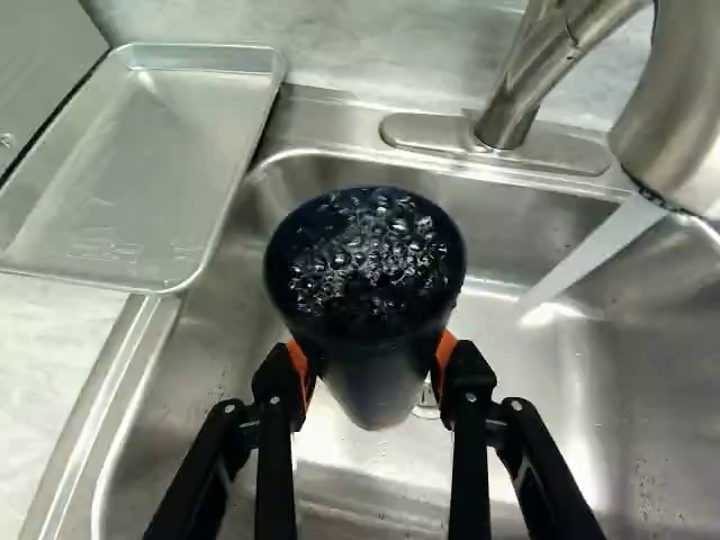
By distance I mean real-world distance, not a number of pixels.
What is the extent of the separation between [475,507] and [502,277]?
0.41 metres

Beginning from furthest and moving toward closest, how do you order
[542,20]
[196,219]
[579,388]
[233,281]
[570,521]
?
[579,388], [233,281], [196,219], [542,20], [570,521]

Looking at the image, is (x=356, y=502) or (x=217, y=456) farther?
(x=356, y=502)

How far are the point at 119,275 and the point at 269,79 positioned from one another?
0.28 metres

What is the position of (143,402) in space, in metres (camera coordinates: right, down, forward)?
(-0.180, 0.095, 0.210)

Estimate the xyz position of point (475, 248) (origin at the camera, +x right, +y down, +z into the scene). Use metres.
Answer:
(0.155, -0.051, 0.400)

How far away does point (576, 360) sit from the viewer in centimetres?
41.7

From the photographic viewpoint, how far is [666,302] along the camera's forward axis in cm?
33.5

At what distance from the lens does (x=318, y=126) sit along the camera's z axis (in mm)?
317

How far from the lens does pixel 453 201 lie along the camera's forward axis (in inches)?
13.06

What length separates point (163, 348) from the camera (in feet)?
0.73

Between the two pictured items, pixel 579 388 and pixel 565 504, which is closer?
pixel 565 504

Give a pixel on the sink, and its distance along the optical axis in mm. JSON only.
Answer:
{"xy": [563, 388], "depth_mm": 408}

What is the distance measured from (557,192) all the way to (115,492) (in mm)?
481

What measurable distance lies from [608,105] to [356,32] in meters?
0.31

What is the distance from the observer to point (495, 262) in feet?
1.38

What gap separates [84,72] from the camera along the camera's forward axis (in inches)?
11.59

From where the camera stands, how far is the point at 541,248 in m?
0.38
